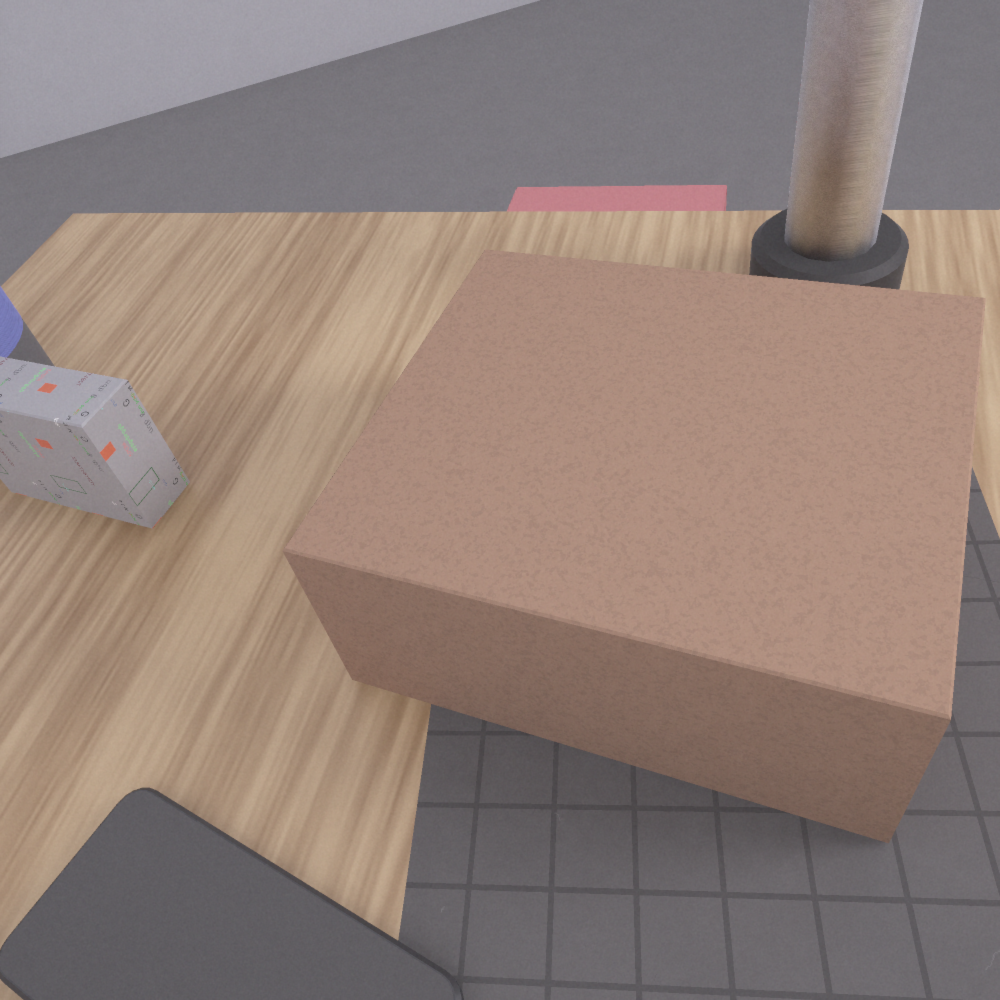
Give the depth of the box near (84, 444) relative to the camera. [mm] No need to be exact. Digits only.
370
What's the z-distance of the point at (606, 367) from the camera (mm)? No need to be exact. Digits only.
311
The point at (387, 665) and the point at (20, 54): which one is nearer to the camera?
point at (387, 665)
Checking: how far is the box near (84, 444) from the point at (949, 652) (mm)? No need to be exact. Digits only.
332
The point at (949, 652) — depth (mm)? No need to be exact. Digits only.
220
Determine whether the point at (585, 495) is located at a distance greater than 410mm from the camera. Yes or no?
no
